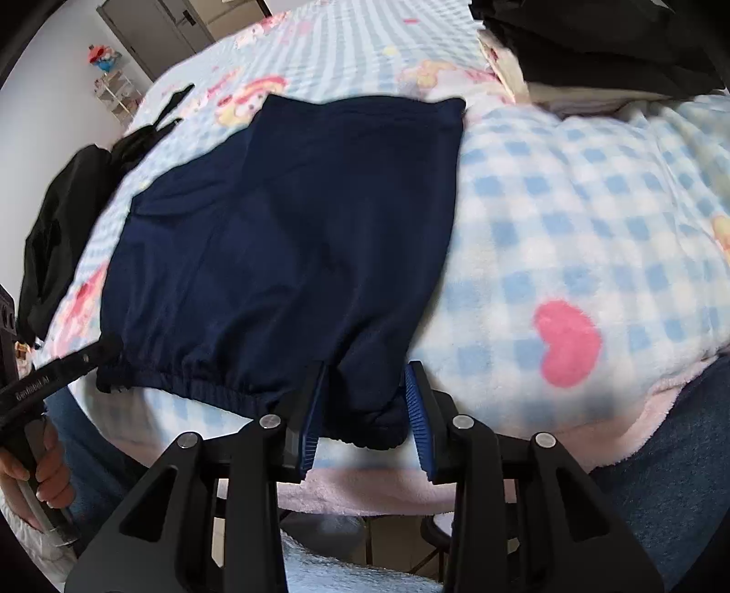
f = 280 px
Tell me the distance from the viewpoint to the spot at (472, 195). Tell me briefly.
Roughly 5.3 inches.
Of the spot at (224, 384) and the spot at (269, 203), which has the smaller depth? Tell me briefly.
The spot at (224, 384), it seems.
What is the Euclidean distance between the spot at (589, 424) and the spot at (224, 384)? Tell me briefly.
Roughly 7.3 inches in a straight line.
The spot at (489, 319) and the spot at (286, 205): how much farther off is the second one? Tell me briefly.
Roughly 2.2 inches.
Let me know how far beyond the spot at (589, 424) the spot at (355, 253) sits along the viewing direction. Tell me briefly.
2.3 inches farther.
